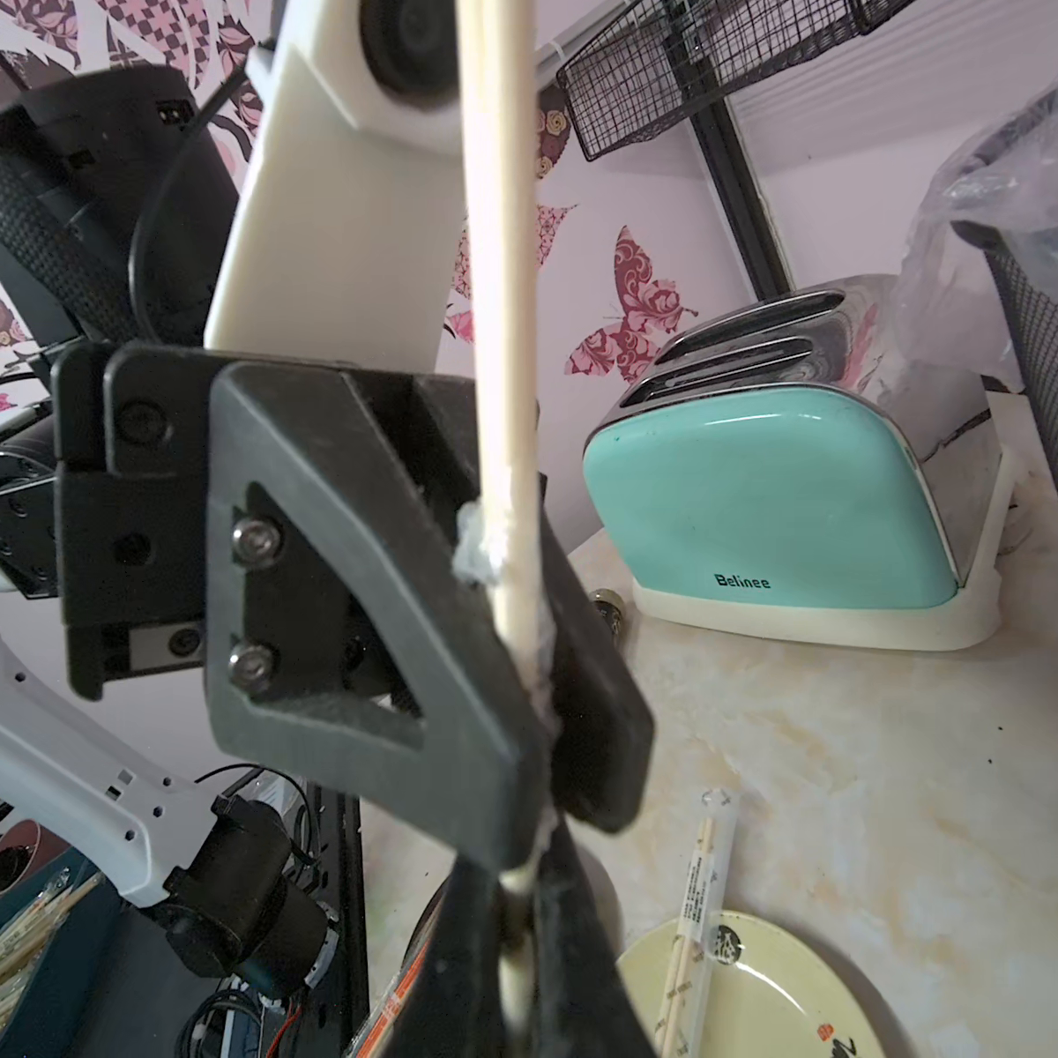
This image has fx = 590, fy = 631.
Tell me how far into the scene the teal toaster @ (800, 472) sits, measured from the camera. (in centimeters) Return JSON. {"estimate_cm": 36.5}
Is the teal toaster @ (800, 472)'s width under 20 cm? Return JSON. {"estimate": false}
